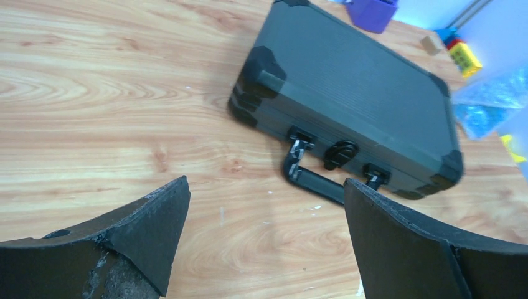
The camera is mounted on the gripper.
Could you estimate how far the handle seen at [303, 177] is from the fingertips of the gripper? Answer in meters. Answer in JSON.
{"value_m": 0.206}
